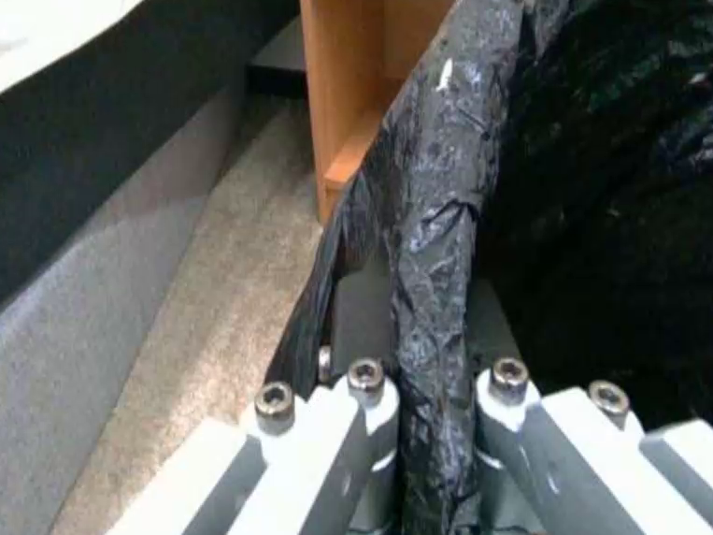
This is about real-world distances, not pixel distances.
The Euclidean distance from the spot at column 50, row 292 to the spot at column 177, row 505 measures 42.0 cm.
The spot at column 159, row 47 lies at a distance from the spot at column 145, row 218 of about 16.8 cm.
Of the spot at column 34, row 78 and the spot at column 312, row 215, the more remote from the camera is the spot at column 312, row 215.
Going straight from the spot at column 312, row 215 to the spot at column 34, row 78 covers 44.2 cm.
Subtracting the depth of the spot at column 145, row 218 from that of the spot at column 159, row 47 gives -9.7 cm.
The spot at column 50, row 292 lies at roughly 40.9 cm from the camera.
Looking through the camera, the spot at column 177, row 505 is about 6.9 cm away.
